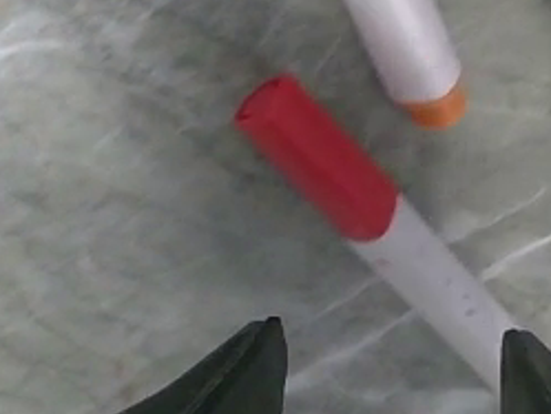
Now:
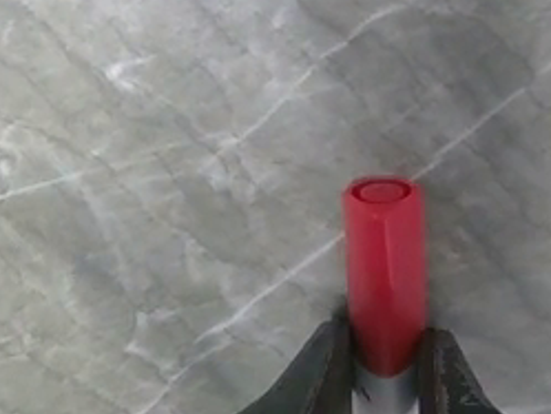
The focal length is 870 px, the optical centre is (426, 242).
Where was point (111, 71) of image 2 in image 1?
out of view
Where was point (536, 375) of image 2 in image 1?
out of view
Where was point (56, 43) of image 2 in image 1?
out of view
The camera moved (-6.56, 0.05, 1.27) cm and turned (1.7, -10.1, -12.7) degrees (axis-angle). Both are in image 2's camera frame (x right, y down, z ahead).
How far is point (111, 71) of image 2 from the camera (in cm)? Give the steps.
Match in image 1: out of view, so can't triangulate
Depth ≈ 12.9 cm
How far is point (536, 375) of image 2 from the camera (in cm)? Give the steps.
Match in image 1: out of view, so can't triangulate
Depth ≈ 15.7 cm
